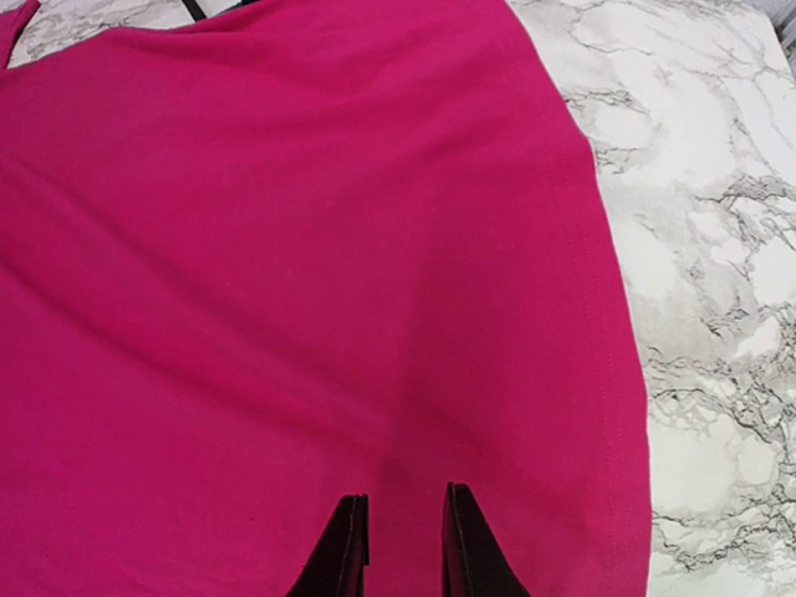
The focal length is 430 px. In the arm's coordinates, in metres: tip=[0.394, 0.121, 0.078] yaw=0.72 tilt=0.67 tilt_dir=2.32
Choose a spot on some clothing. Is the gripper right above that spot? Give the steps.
Clothing: at (311, 273)
Where the gripper would land: (395, 467)
Error right in the picture ≈ -0.033 m
Error up in the picture ≈ 0.077 m
Picture right, in the arm's axes = (cos(yaw), sin(yaw)) = (cos(0.72), sin(0.72)) = (0.752, 0.659)
Picture up, in the arm's axes = (-sin(yaw), cos(yaw)) = (-0.659, 0.752)
Move = error right × picture right + error up × picture up = -0.033 × (0.752, 0.659) + 0.077 × (-0.659, 0.752) = (-0.076, 0.036) m
Target = tip + move = (0.394, 0.121) + (-0.076, 0.036) = (0.318, 0.157) m
Distance to move = √((-0.076)² + 0.036²) = 0.084 m
Lined up (within 0.02 m)? 0.084 ≥ 0.02, so no
